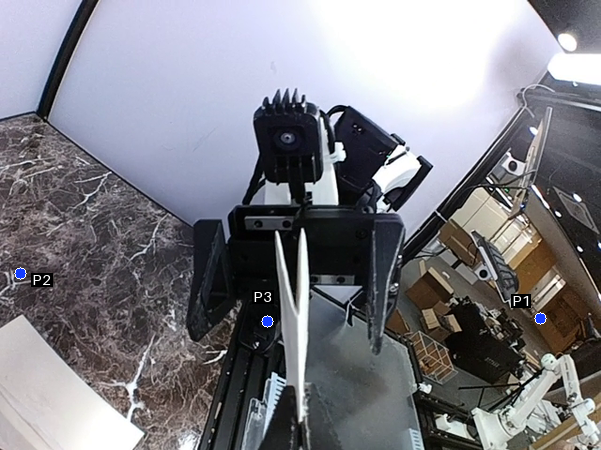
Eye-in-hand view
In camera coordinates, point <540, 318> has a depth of 407.6 centimetres.
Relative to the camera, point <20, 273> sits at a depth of 34.1 centimetres.
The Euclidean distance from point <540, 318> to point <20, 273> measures 600.6 centimetres.
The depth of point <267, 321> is 59.7 centimetres.
